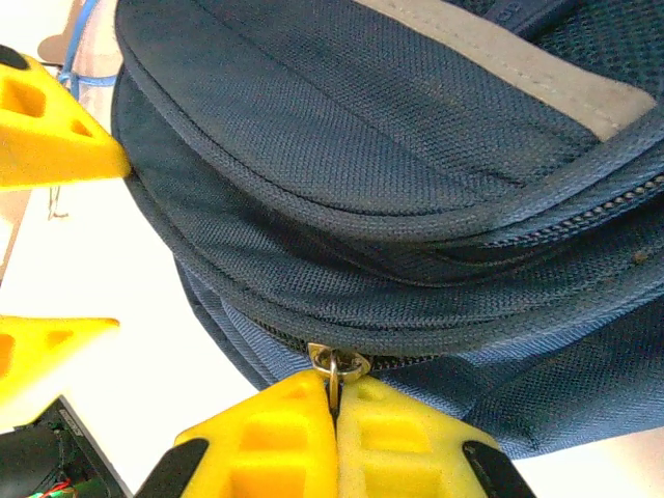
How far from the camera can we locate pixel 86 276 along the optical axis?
17.04 inches

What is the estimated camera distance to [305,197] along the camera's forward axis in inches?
3.18

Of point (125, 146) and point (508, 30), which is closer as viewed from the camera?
point (508, 30)

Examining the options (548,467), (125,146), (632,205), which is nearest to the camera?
(632,205)

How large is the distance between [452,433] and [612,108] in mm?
64

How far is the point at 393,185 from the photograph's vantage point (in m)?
0.075

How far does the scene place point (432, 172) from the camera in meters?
0.075

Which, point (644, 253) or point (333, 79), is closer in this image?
point (644, 253)

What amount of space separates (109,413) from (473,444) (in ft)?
1.371

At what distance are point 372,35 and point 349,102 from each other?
17 millimetres

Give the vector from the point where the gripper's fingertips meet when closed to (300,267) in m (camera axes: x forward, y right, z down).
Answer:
(-0.001, -0.008, -0.029)

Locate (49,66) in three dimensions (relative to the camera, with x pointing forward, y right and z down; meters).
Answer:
(0.514, -0.358, -0.232)

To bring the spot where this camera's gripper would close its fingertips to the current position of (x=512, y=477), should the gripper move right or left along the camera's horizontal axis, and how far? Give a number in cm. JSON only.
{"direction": "right", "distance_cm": 2.3}

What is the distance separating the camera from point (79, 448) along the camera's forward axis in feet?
1.298

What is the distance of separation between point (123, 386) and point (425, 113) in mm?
396

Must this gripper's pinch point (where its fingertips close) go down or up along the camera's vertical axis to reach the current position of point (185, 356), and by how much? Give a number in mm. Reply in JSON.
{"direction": "down", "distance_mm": 55}

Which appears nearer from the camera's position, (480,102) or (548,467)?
(480,102)

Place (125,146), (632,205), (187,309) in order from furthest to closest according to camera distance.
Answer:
(187,309) > (125,146) > (632,205)

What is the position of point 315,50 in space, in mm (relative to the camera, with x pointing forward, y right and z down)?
(97, -3, -48)

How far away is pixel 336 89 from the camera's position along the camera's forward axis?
92 mm

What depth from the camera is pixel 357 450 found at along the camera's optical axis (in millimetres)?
61

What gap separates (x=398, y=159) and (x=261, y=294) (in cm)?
4.2

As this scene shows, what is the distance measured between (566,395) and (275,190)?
0.084 m

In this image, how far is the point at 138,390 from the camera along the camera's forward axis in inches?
14.37

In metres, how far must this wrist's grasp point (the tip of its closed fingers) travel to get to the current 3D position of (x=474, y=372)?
0.034

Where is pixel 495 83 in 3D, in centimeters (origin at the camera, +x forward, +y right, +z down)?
(7.6, 3.1, -3.1)

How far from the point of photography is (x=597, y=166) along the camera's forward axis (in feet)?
0.222
